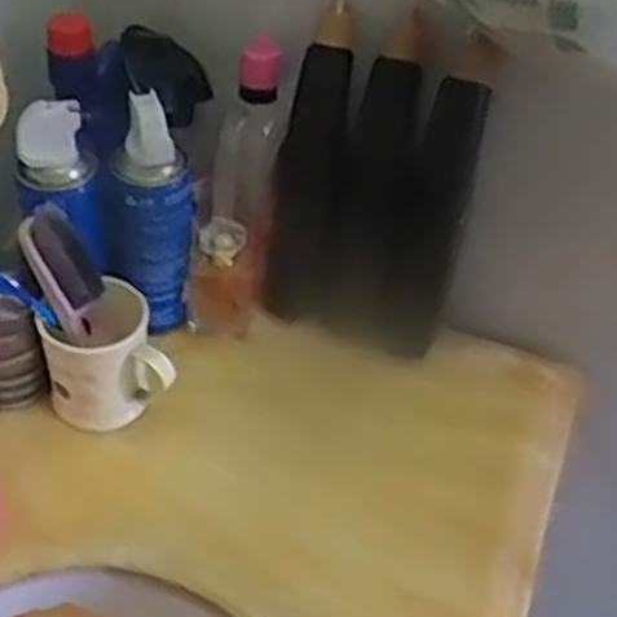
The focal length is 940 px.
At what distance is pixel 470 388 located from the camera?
79.0 centimetres

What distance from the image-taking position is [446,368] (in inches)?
31.84

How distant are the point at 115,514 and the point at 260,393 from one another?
161mm

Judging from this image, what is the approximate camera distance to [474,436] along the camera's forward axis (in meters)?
0.754

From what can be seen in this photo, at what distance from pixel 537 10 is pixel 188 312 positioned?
1.243 feet

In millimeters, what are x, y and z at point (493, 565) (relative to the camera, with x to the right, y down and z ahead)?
(125, 179, 667)

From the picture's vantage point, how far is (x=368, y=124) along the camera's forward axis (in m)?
0.730

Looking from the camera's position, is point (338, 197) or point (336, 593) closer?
point (336, 593)

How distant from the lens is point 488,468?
28.89 inches

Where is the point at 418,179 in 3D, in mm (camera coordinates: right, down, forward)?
(81, -97, 750)

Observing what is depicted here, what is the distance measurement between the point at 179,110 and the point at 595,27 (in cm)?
33.6

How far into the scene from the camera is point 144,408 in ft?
2.377

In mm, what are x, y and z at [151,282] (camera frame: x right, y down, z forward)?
(-130, -21, 767)

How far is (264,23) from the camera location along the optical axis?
0.707 metres

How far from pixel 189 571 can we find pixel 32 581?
0.366 ft

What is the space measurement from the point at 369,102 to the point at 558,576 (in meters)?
0.495

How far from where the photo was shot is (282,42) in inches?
28.11

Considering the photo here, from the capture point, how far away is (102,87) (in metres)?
0.755

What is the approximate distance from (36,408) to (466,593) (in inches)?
13.86
